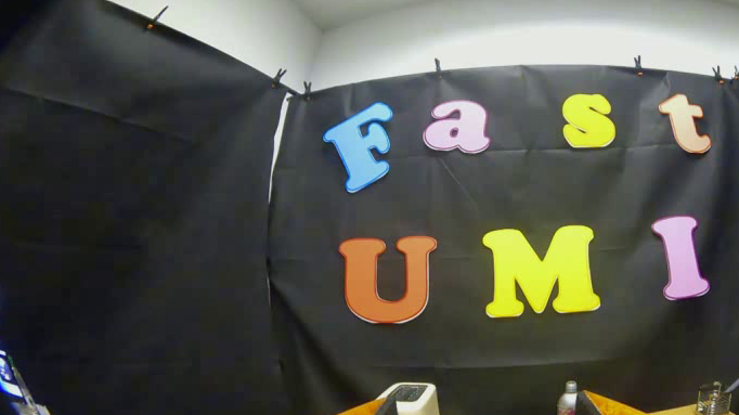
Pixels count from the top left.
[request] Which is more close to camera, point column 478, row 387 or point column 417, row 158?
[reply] point column 478, row 387
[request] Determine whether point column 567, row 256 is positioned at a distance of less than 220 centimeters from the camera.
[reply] Yes.
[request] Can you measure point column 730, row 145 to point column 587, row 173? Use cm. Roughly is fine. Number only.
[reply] 60
